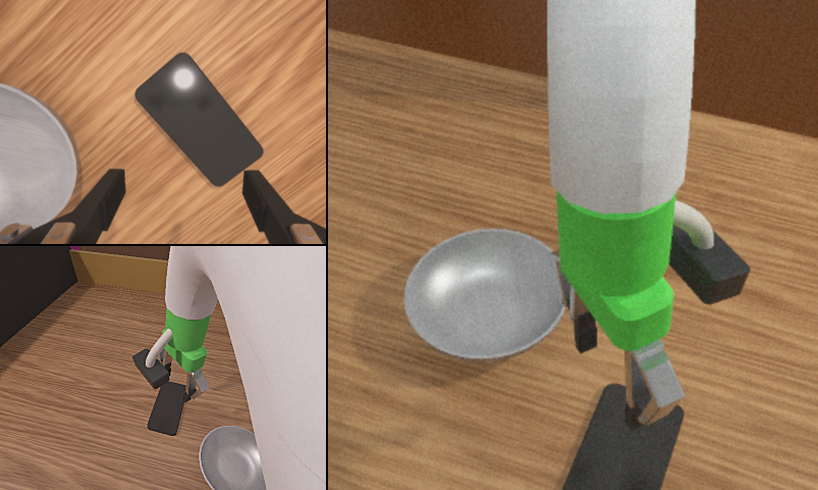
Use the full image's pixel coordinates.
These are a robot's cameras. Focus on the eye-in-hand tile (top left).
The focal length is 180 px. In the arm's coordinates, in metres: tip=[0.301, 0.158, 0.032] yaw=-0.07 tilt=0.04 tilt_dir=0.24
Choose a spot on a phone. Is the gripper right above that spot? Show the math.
Phone: pixel (198, 119)
Spot straight below the gripper: (182, 124)
Gap right in the image ≈ 0.018 m
Gap up in the image ≈ 0.005 m
Image right, in the arm's axes = (cos(yaw), sin(yaw)) = (cos(-0.07), sin(-0.07)) = (0.998, -0.070)
Image up, in the arm's axes = (-sin(yaw), cos(yaw)) = (0.070, 0.998)
Move = gap right × image right + gap up × image up = 0.018 × (0.998, -0.070) + 0.005 × (0.070, 0.998) = (0.018, 0.004) m
Target = tip + move = (0.301, 0.158) + (0.018, 0.004) = (0.319, 0.162) m
Length of the move = √(0.018² + 0.004²) = 0.018 m
Lined up (within 0.02 m)? 0.018 < 0.02, so yes
